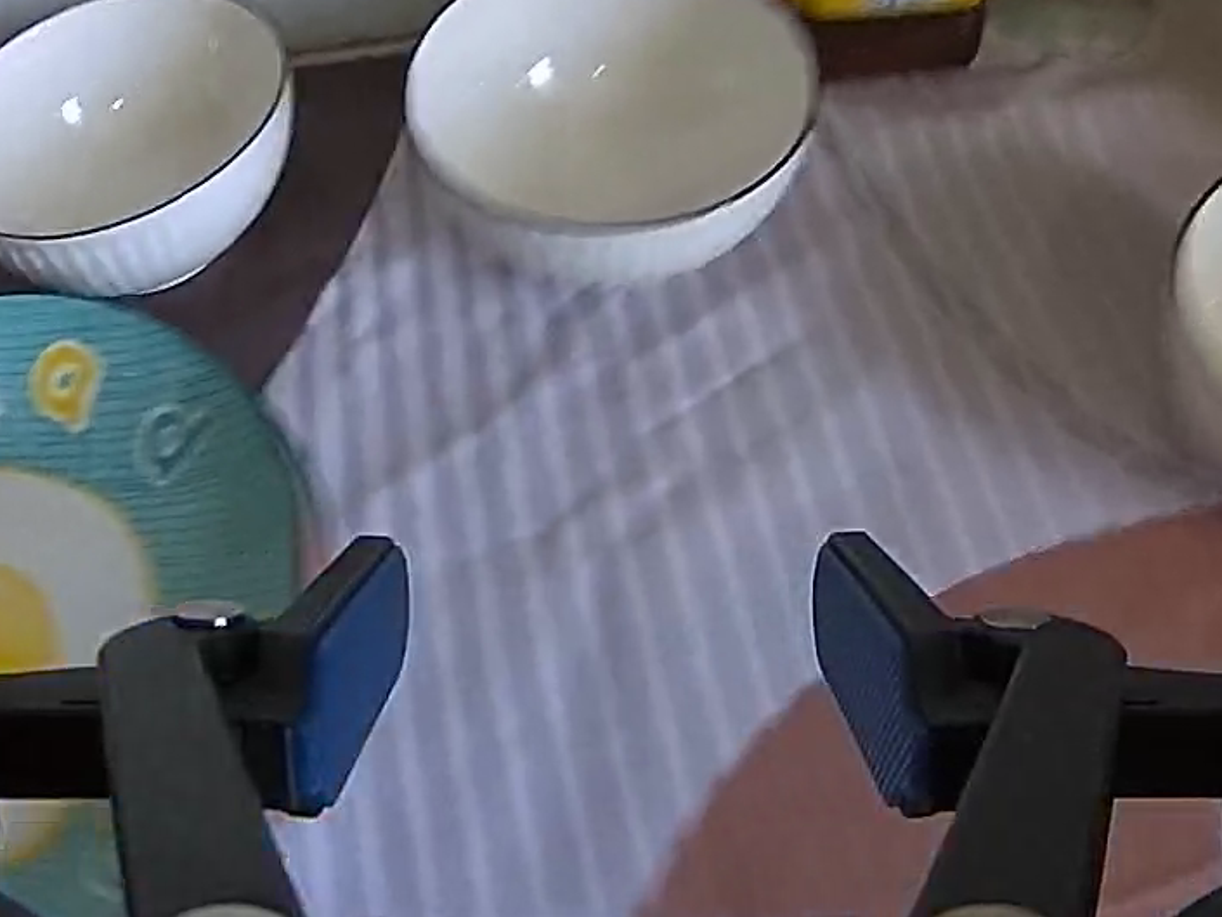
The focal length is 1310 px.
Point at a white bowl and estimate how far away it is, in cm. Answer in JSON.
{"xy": [607, 113], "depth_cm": 40.0}
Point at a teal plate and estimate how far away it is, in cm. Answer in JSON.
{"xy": [0, 472], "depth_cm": 33.8}
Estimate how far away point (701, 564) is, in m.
0.330
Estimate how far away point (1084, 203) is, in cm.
40.9
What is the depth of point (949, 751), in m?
0.094
